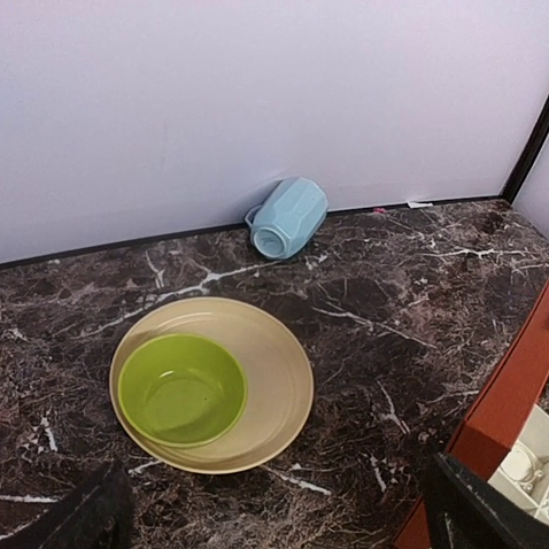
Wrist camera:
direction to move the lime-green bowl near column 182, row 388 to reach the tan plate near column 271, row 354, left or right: right
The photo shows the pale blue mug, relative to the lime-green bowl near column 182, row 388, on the right.
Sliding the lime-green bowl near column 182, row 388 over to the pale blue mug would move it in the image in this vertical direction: up.
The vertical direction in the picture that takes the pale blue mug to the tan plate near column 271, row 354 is down.
